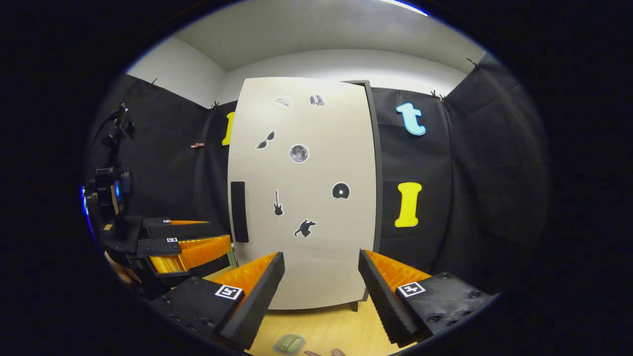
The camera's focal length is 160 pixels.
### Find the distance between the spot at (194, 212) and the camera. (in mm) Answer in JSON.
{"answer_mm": 681}

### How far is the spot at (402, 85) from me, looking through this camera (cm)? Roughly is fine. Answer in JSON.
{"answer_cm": 49}

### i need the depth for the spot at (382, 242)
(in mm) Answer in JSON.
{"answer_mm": 481}

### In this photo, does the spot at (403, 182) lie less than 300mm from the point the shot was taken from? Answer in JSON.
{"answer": false}

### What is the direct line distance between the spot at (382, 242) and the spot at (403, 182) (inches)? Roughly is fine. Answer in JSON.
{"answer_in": 10}

